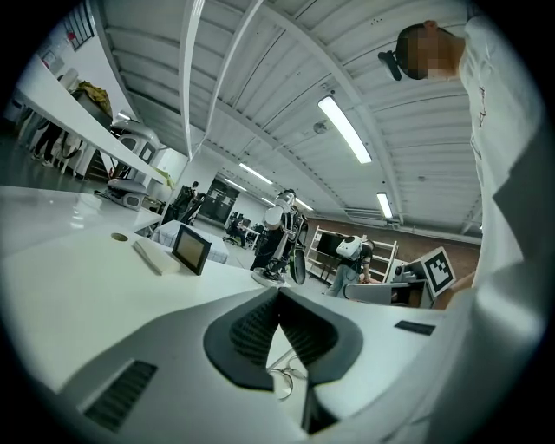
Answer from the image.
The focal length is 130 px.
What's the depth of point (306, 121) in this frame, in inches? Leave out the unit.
74.2
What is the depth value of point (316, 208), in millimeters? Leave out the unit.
4625
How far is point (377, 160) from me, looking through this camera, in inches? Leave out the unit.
75.2
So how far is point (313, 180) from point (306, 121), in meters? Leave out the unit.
1.615
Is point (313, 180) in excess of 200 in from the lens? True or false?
false
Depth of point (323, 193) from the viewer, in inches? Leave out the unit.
156.9
